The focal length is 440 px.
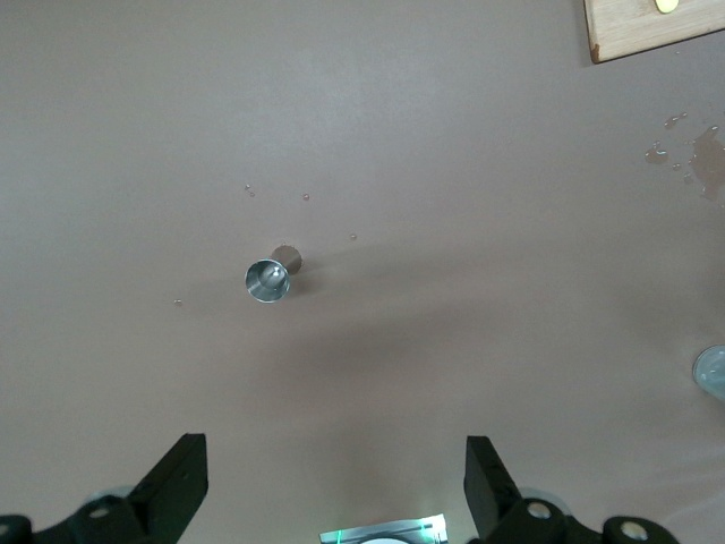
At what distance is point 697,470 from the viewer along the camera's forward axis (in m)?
0.659

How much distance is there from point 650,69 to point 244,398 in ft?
2.244

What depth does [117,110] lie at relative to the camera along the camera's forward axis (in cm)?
54.0

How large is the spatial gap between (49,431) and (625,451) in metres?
0.858

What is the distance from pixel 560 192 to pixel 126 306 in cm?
60.1

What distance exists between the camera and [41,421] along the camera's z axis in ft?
2.093

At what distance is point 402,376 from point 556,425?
24.2 centimetres

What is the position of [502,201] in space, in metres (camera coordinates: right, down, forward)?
(0.176, -0.098, 0.568)

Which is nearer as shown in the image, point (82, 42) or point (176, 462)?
point (176, 462)

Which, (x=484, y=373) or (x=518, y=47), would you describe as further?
(x=484, y=373)

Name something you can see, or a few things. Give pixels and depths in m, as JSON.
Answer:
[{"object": "small metal jigger", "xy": [271, 278], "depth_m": 0.482}]

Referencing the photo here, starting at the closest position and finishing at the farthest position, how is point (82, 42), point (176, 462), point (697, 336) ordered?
point (176, 462), point (82, 42), point (697, 336)

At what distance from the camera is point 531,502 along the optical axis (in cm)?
10.8

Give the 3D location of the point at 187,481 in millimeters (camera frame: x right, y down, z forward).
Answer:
(-55, 63, 134)

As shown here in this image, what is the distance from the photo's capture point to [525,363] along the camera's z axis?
2.034 ft

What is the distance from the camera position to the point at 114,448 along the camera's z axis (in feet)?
2.130

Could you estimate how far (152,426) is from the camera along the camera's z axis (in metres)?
0.641

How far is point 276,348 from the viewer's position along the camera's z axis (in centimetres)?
61.4
